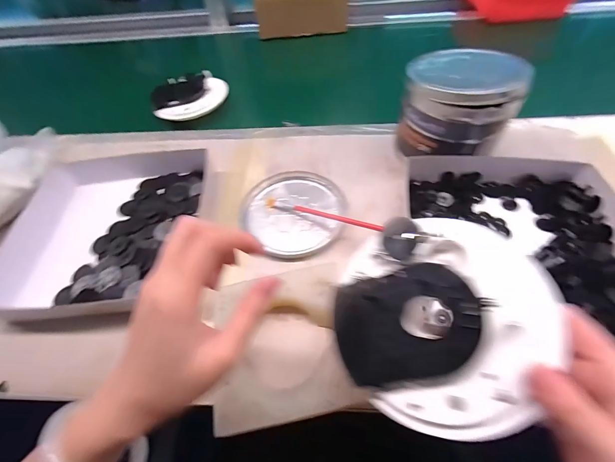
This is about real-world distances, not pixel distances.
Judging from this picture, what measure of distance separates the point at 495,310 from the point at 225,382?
0.666 ft

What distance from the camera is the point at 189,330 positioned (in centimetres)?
14.9

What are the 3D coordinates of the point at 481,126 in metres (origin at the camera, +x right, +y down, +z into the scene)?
(0.202, -0.121, 0.340)

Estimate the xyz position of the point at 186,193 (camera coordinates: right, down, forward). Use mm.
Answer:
(-161, -50, 390)

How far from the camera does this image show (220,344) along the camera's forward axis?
0.16 metres

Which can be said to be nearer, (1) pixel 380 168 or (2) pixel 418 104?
(2) pixel 418 104

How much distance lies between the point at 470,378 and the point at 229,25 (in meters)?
0.89

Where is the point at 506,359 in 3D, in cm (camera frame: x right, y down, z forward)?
(10.6, 6.8, 15.6)

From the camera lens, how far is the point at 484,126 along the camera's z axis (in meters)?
0.34

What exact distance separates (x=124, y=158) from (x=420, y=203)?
46.7 cm

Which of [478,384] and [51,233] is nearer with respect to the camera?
[478,384]

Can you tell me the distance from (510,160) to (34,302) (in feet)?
2.01

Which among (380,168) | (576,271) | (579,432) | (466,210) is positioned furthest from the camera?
(380,168)

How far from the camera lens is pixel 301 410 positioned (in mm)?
231

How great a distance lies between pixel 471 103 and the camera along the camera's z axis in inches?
12.25

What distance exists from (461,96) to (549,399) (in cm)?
28.6

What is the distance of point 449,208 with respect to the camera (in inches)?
13.73

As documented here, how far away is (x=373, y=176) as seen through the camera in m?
0.40

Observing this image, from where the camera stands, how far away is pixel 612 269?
0.916 ft

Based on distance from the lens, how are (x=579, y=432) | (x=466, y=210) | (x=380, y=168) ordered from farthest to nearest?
1. (x=380, y=168)
2. (x=466, y=210)
3. (x=579, y=432)

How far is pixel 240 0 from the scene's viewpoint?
2.370 ft

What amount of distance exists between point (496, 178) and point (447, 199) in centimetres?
6.8

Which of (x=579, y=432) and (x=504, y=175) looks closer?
(x=579, y=432)
